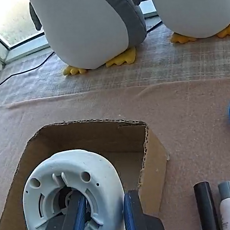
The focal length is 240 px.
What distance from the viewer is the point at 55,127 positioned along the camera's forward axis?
0.28m

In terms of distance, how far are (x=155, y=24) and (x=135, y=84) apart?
142 millimetres

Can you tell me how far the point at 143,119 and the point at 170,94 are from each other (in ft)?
0.16

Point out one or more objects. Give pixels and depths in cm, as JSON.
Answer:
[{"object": "black tube", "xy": [207, 208], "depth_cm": 19.5}, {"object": "cardboard box", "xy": [153, 161], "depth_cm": 21.2}]

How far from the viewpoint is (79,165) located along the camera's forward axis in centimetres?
11.1

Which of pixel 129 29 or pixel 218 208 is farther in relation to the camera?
pixel 129 29

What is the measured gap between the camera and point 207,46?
1.065 feet

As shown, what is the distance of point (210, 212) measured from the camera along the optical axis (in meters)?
0.19

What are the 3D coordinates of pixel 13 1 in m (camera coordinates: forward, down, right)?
(0.504, -0.287, -0.247)

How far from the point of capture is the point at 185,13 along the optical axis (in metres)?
0.30

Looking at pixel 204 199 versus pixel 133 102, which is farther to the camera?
pixel 133 102

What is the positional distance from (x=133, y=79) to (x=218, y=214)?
23.2cm

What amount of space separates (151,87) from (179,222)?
0.18 metres

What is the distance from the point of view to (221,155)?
0.754 feet

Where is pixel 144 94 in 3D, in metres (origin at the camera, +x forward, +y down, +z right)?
(0.328, -0.029, 0.040)

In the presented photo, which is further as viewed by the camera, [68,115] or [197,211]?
[68,115]

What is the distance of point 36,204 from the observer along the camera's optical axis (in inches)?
4.62

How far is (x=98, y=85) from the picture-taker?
0.39 m
